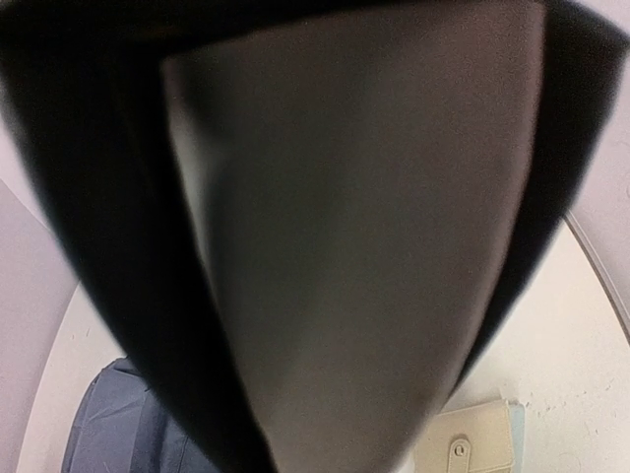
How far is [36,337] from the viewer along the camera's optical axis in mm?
645

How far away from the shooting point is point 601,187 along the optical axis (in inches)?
13.19

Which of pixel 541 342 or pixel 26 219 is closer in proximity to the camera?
pixel 541 342

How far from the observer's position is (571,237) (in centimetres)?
39.4

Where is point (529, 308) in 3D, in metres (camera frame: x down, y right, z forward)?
(0.091, 0.280, 0.361)

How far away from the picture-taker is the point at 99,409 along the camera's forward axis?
36.5 cm

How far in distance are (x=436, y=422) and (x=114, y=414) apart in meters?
0.40

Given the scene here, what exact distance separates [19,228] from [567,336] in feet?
3.73

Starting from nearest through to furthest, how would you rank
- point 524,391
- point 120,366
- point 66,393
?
point 524,391
point 120,366
point 66,393

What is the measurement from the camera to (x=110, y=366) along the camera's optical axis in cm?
43.4

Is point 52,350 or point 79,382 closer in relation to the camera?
point 79,382

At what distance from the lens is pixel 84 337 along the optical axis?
2.087 feet

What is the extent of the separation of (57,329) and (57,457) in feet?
1.26

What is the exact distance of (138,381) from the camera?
382 millimetres

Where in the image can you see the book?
(345,246)

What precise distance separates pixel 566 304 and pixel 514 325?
81 millimetres

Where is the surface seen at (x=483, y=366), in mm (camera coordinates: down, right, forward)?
(151, 206, 342)

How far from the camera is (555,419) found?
26.4 cm
